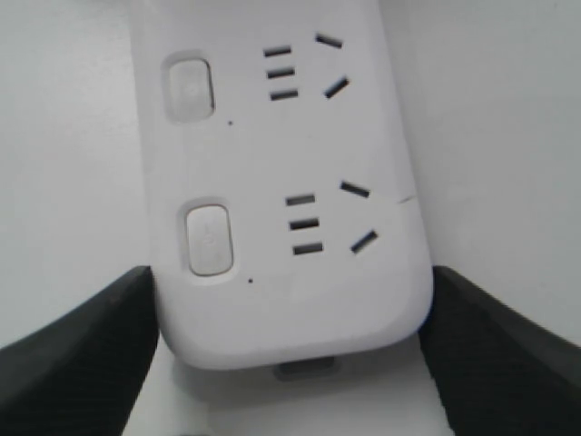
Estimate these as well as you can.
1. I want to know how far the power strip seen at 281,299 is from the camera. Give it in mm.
approximately 107 millimetres
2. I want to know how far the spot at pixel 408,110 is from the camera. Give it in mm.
approximately 151 millimetres
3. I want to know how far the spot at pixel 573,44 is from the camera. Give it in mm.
approximately 152 millimetres
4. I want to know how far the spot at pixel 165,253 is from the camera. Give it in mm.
approximately 111 millimetres
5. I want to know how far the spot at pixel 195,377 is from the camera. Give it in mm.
approximately 137 millimetres
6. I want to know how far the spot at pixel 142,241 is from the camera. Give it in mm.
approximately 146 millimetres
